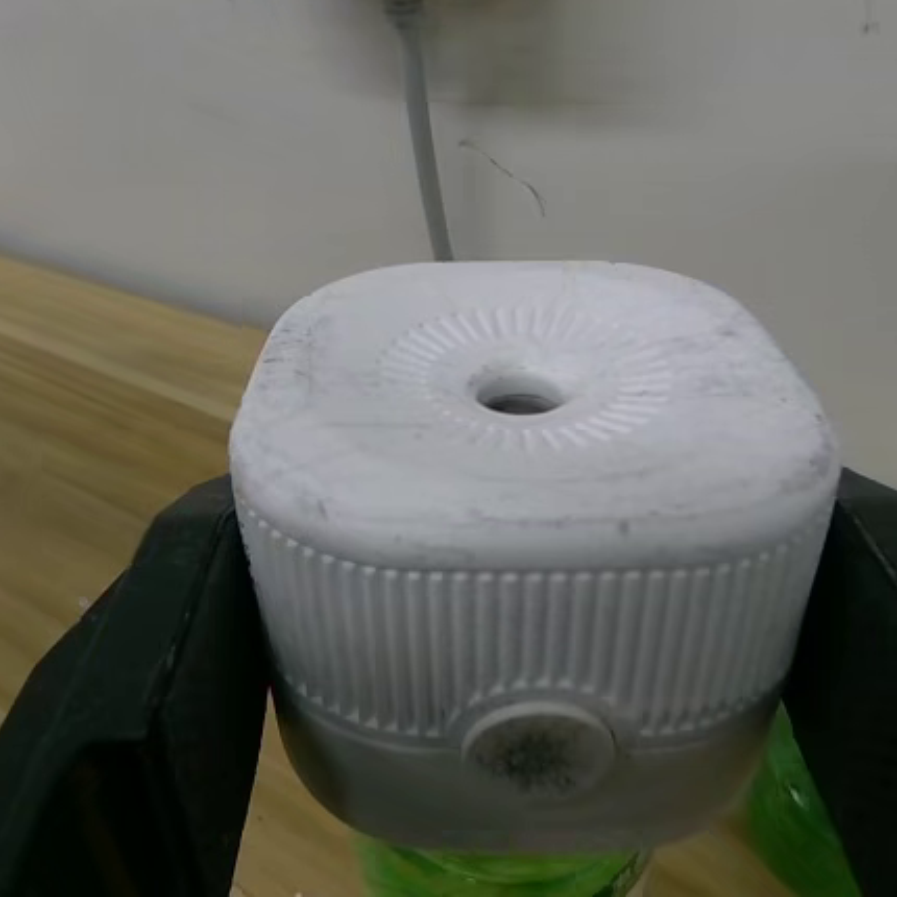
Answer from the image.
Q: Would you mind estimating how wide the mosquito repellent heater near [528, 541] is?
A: 4.9cm
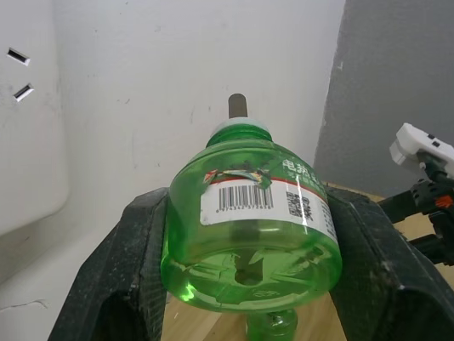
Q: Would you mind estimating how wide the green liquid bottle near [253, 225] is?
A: 4.5cm
